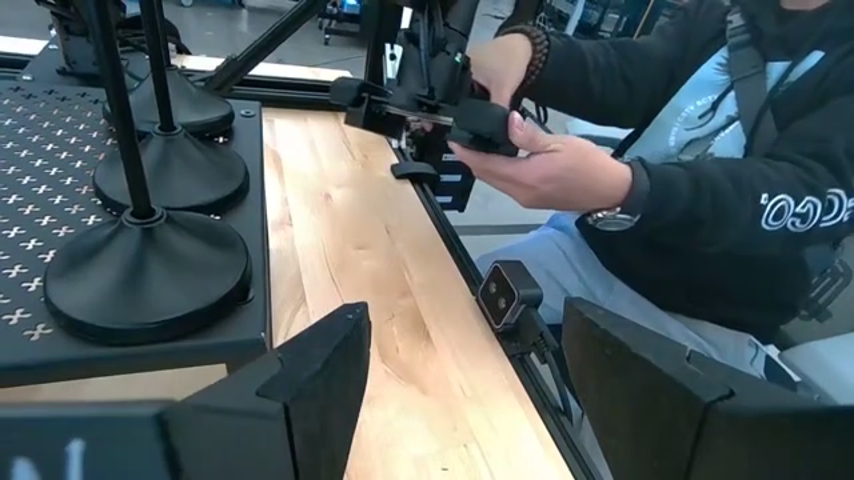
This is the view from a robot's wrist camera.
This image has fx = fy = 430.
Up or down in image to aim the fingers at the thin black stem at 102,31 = Up
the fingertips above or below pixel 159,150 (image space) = Below
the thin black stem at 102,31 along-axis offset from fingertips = 5 cm
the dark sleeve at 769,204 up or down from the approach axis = Down
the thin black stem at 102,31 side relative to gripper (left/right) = Left
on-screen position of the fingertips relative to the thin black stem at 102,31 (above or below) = Below
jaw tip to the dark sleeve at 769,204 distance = 37 cm
